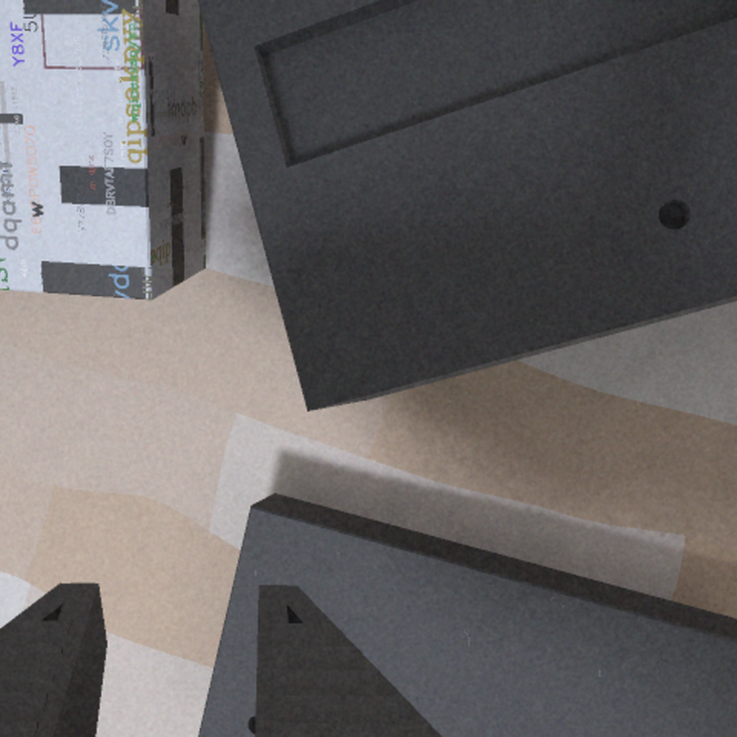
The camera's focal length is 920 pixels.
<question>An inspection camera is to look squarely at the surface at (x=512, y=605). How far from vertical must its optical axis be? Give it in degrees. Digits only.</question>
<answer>0</answer>
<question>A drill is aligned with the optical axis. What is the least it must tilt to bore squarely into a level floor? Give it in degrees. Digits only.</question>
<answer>8</answer>
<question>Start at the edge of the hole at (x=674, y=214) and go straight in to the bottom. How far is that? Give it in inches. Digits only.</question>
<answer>0.2</answer>
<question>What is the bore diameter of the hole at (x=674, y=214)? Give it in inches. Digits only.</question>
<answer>0.2</answer>
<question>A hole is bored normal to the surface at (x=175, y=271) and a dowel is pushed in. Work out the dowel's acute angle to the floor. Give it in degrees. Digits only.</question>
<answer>0</answer>
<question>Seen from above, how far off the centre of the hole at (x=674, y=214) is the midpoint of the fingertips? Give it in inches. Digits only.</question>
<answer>3.4</answer>
